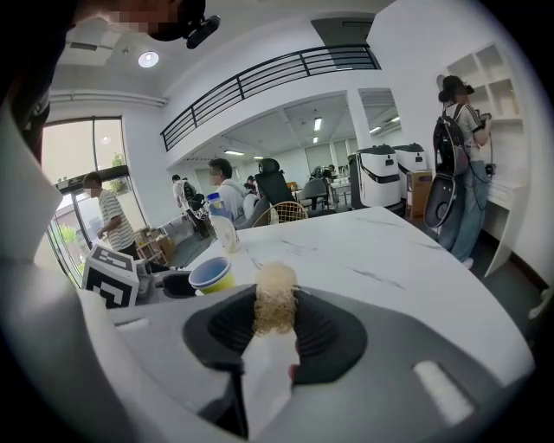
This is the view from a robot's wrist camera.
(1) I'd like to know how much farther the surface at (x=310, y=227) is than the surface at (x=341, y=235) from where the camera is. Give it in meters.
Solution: Around 0.10 meters
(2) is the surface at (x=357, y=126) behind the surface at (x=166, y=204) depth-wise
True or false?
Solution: False
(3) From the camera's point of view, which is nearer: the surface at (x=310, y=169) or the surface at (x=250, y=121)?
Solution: The surface at (x=250, y=121)
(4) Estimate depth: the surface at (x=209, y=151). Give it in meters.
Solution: Around 3.94 meters
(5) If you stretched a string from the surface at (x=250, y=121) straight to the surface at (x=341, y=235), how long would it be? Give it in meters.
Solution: Around 3.65 meters
